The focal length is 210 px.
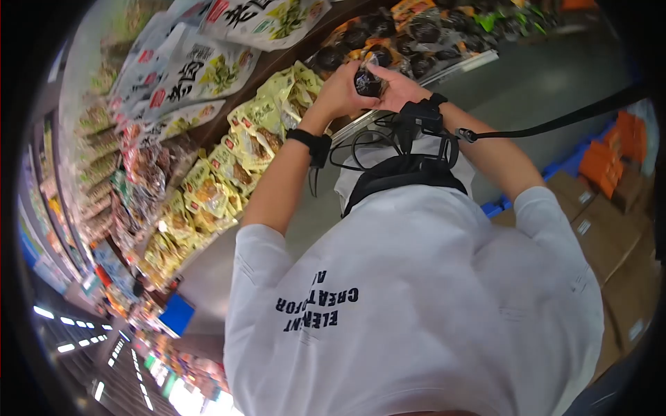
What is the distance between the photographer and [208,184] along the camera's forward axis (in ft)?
2.144

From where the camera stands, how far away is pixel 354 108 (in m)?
0.364

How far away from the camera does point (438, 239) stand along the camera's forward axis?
9.29 inches

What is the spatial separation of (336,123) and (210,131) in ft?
1.308

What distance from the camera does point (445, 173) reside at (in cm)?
33.2

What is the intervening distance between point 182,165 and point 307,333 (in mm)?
691

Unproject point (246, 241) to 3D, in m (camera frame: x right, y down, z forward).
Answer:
(-0.137, 0.040, 0.273)

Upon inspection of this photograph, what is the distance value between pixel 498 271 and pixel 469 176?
374 millimetres

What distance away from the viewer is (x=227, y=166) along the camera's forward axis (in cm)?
64.7

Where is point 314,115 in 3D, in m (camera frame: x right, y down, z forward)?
(-0.054, -0.169, 0.344)

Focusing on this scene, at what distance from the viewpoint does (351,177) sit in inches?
21.09

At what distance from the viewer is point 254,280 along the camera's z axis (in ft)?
0.777

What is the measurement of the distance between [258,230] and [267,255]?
41mm

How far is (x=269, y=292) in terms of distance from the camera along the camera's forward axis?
22.7cm

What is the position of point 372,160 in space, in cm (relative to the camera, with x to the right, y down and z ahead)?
(7.5, -13.9, 55.6)

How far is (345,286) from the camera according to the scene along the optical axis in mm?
210
